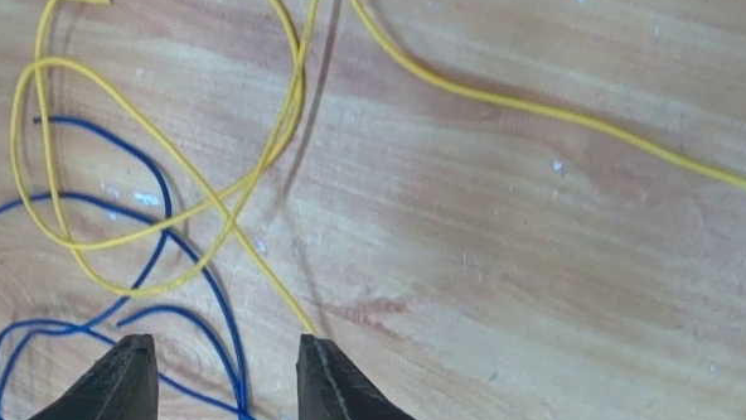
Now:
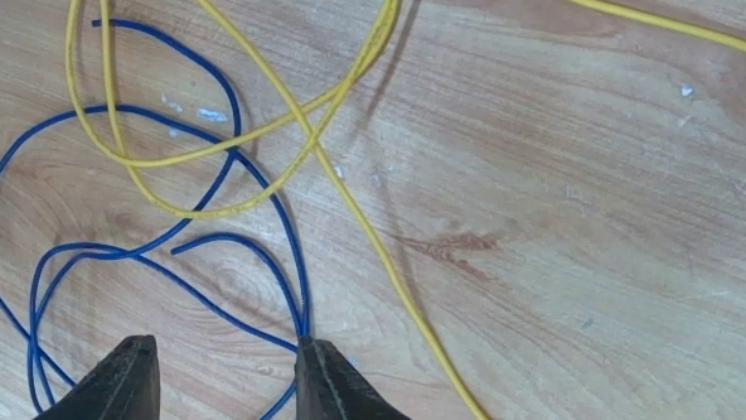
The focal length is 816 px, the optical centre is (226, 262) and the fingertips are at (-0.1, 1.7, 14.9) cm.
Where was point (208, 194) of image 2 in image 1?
[145, 272]
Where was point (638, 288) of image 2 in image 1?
[533, 342]
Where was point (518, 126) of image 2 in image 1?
[415, 201]
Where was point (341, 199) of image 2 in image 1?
[264, 272]
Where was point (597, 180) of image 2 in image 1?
[489, 247]
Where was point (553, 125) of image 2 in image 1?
[446, 199]
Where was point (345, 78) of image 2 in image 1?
[260, 163]
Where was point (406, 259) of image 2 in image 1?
[327, 323]
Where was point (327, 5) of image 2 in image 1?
[240, 99]
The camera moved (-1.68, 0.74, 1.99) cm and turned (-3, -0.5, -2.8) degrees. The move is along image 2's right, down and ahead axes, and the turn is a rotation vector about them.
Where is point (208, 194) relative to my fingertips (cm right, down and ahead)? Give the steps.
In image 1: (145, 272)
Lens distortion: small
Corrected for the turn = (145, 272) rotated by (3, 0.5, 2.8) degrees = (153, 225)
Shift in x = 153 - 208 = -55 px
Pixels from centre = 153 - 226 = -73 px
Depth = (focal length * move right - pixels from centre * move ahead) / shift = (816 * (-1.68) - (-73) * 1.99) / (-55) = (-1370.88 - (-145.27)) / (-55) = -1225.61 / (-55) = 22.3 cm
Right of the camera = (x - centre x) * depth / focal length = (208 - 226) * 22.3 / 816 = -0.5 cm
Down from the camera = (y - centre y) * depth / focal length = (194 - 262) * 22.3 / 816 = -1.9 cm
Offset = (right, down, depth) - fingertips = (-0.5, -1.9, 22.3) - (-0.1, 1.7, 14.9) = (-0.4, -3.6, 7.4) cm
Is that point where the fingertips would close? no
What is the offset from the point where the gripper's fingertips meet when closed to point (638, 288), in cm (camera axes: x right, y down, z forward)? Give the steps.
In image 1: (533, 342)
Lens distortion: small
Corrected for the turn = (533, 342) rotated by (3, 0.5, 2.8) degrees = (537, 314)
Shift in x = 537 - 638 = -101 px
Pixels from centre = 537 - 226 = 311 px
Depth = (focal length * move right - pixels from centre * move ahead) / shift = (816 * (-1.68) - 311 * 1.99) / (-101) = (-1370.88 - 618.89) / (-101) = -1989.77 / (-101) = 19.7 cm
Right of the camera = (x - centre x) * depth / focal length = (638 - 226) * 19.7 / 816 = 9.9 cm
Down from the camera = (y - centre y) * depth / focal length = (288 - 262) * 19.7 / 816 = 0.6 cm
Offset = (right, down, depth) - fingertips = (9.9, 0.6, 19.7) - (-0.1, 1.7, 14.9) = (10.0, -1.1, 4.8) cm
Is that point where the fingertips would close? no
